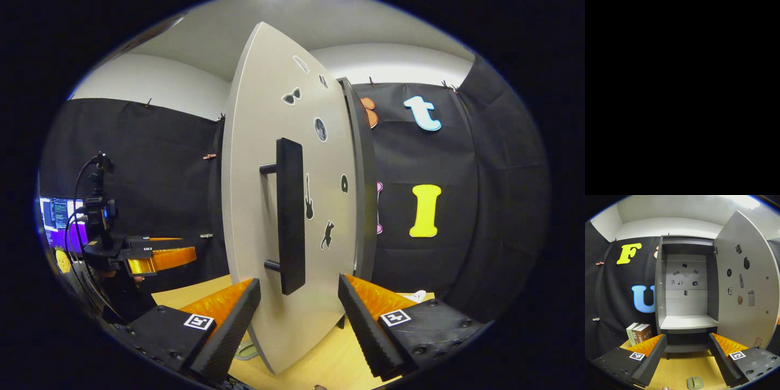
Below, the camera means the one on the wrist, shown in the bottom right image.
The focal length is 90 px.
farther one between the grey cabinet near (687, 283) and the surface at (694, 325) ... The grey cabinet near (687, 283).
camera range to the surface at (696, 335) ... 65.5 cm.
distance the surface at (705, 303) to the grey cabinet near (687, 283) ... 25.7 cm.
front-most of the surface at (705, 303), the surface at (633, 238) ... The surface at (705, 303).
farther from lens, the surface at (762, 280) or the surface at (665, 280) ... The surface at (665, 280).
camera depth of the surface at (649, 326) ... 65.4 cm.
